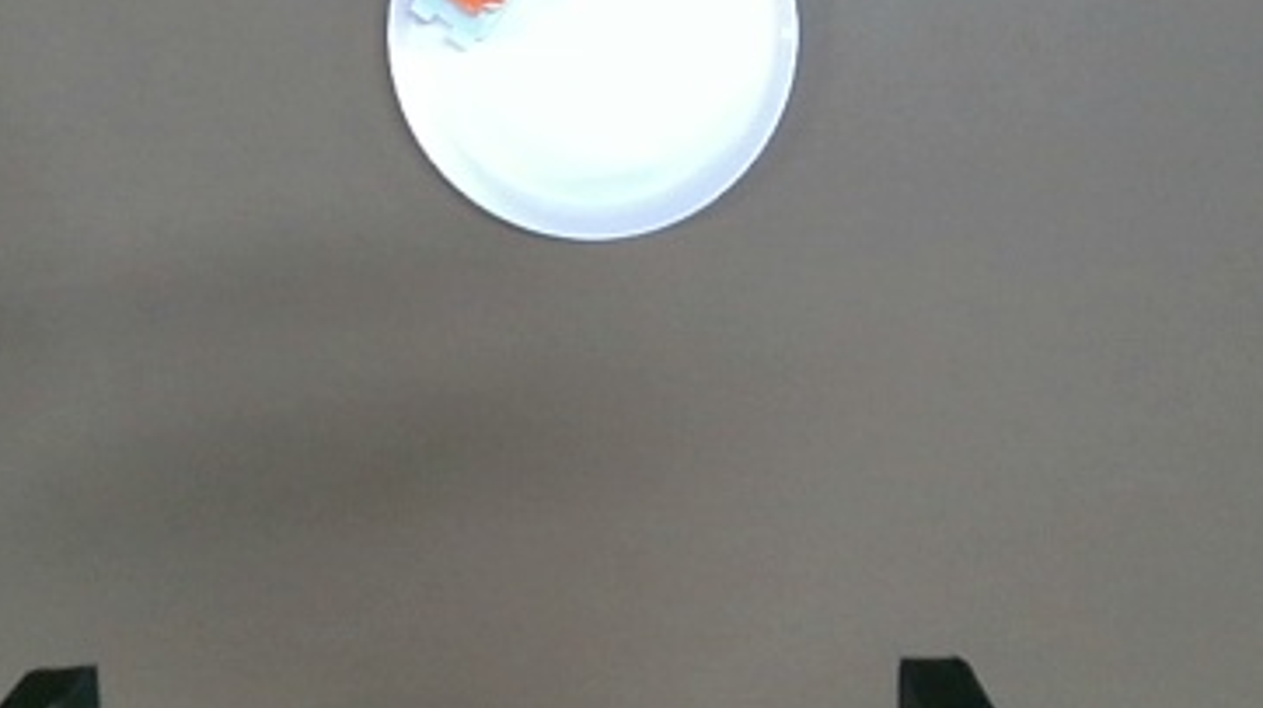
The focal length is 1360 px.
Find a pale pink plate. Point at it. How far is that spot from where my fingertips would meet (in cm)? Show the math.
Where the fingertips would meet: at (502, 688), depth ≈ 16.4 cm
Pale pink plate: at (657, 102), depth ≈ 62.6 cm
Ahead = object depth - fingertip depth = 62.6 - 16.4 = 46.2 cm
Right of the fingertips ≈ 4.2 cm
Down from the fingertips ≈ -10.3 cm
Total distance = sqrt(ahead^2 + right^2 + down^2) = sqrt(46.2^2 + 4.2^2 + (-10.3)^2) = 47.5 cm
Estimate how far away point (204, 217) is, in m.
0.640
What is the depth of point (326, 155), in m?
0.636
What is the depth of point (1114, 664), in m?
0.659
